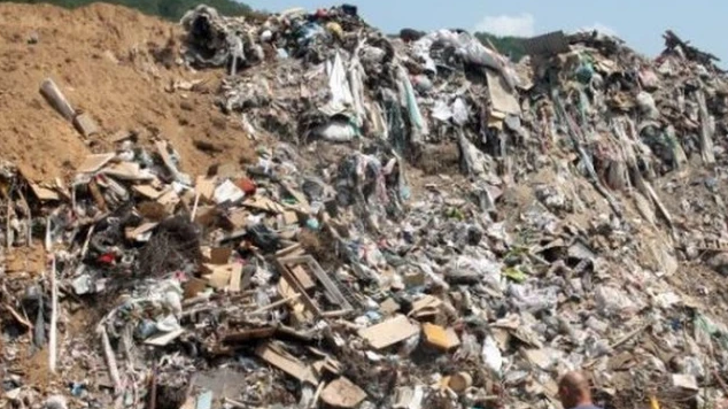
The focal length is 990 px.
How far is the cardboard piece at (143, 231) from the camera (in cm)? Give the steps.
Edge pixels: (124, 234), (157, 225)
True span ≈ 33.9 cm
Apparent span = √((157 − 124)² + (234 − 225)²) = 34 px
Depth = focal length × true span ÷ apparent span = 990 × 33.9 ÷ 34 = 987.1 cm
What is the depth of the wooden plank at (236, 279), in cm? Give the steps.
Edge pixels: (237, 262), (233, 292)
True span ≈ 29.7 cm
Apparent span = √((237 − 233)² + (292 − 262)²) = 30 px
Depth = focal length × true span ÷ apparent span = 990 × 29.7 ÷ 30 = 980.1 cm
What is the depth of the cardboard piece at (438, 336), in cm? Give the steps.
Edge pixels: (422, 332), (460, 342)
True span ≈ 40.0 cm
Apparent span = √((460 − 422)² + (342 − 332)²) = 39 px
Depth = focal length × true span ÷ apparent span = 990 × 40.0 ÷ 39 = 1015.4 cm
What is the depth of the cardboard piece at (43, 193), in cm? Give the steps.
Edge pixels: (30, 188), (60, 196)
True span ≈ 30.8 cm
Apparent span = √((60 − 30)² + (196 − 188)²) = 31 px
Depth = focal length × true span ÷ apparent span = 990 × 30.8 ÷ 31 = 983.6 cm
